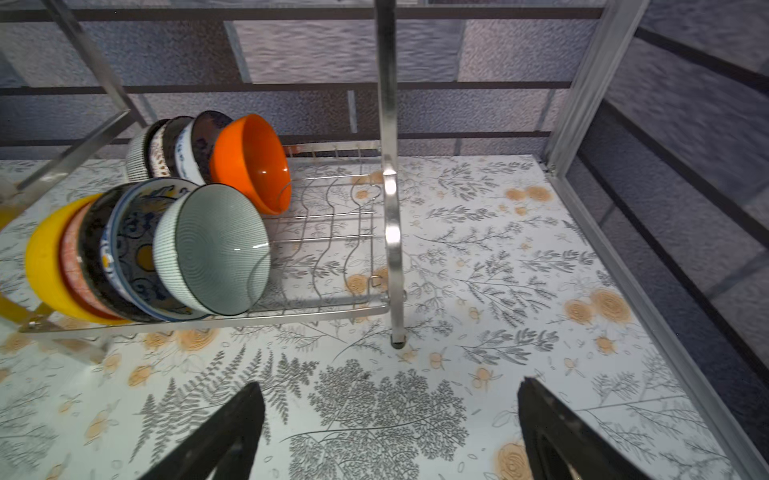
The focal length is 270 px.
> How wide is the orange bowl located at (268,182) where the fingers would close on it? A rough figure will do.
11 centimetres.
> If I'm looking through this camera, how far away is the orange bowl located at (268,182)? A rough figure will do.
36 centimetres.
